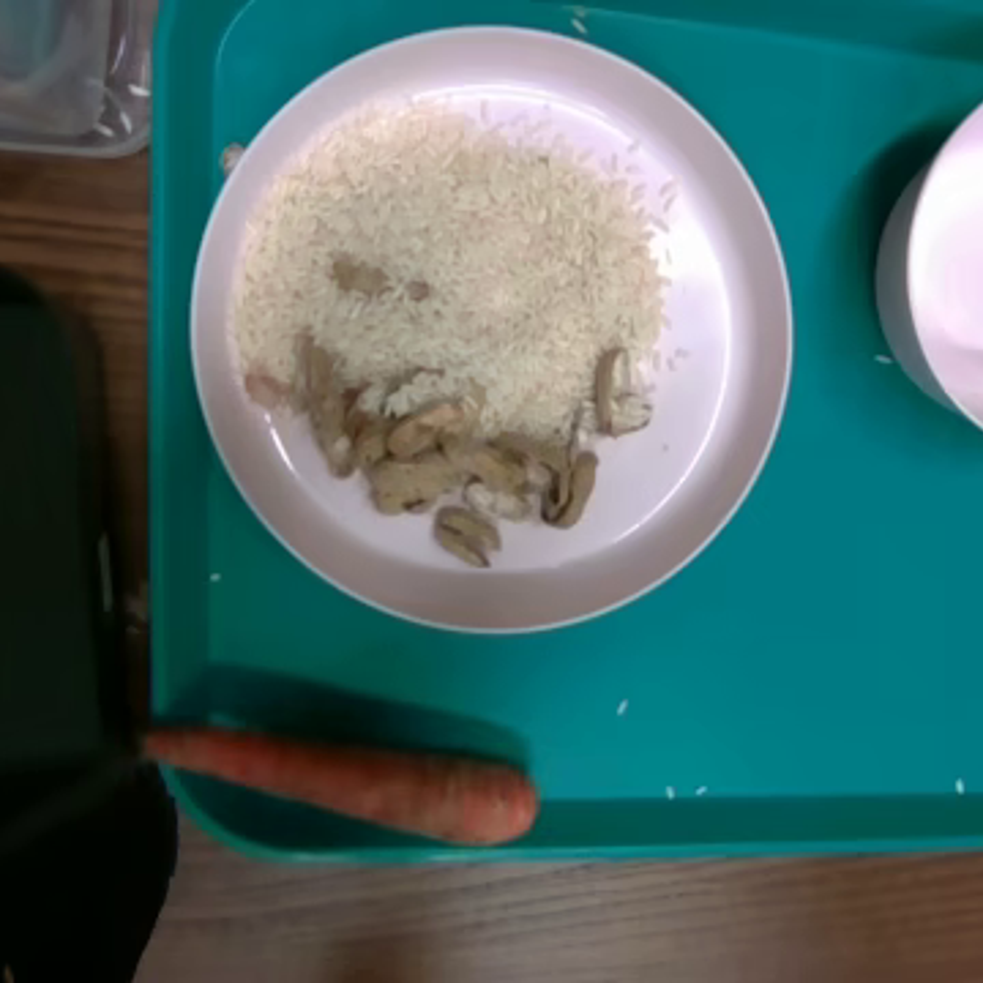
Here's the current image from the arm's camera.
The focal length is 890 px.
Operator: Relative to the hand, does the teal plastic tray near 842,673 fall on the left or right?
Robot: right
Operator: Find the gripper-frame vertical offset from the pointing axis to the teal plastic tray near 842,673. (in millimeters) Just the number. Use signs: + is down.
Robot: +134
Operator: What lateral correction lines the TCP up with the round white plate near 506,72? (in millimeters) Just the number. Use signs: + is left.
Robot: +28
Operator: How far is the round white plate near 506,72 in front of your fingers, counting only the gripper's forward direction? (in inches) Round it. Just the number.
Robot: 9
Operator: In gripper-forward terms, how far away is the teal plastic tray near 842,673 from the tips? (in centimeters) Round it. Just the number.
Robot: 20
